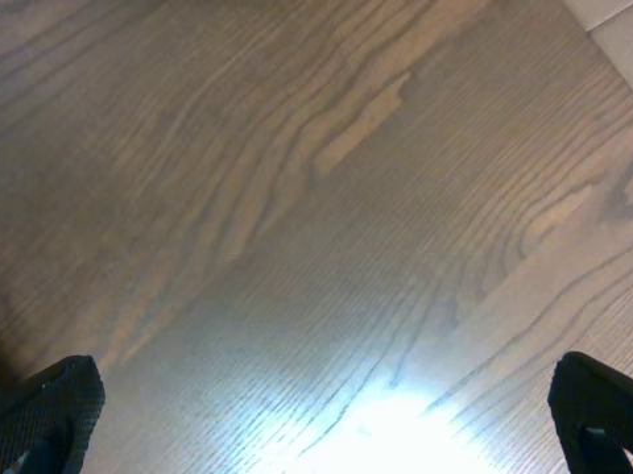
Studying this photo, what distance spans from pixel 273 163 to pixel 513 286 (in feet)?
0.800

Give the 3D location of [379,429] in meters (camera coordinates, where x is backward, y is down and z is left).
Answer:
(-0.381, 0.173, -0.056)

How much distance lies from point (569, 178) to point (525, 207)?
5.1 centimetres

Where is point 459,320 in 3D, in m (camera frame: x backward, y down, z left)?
(-0.385, 0.076, -0.130)

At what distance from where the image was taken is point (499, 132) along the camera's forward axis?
38.1cm

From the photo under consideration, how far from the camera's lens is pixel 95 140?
0.348 meters

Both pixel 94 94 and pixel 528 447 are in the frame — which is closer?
pixel 94 94

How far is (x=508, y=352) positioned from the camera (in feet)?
1.282

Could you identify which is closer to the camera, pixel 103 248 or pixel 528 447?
pixel 103 248

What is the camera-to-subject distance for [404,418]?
0.383m

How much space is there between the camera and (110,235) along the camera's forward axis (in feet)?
1.154

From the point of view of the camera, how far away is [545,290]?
392mm

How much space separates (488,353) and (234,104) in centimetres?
31.6

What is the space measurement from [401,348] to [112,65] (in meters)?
0.340

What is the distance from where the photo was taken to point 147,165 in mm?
352

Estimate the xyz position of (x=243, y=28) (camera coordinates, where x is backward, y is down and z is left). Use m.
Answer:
(-0.355, -0.174, 0.061)

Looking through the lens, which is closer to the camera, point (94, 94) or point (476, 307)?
point (94, 94)

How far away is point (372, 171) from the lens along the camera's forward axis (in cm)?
37.1

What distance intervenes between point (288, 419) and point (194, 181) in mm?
220

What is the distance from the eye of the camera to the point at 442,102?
37.5cm

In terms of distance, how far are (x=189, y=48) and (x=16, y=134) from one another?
0.503 ft
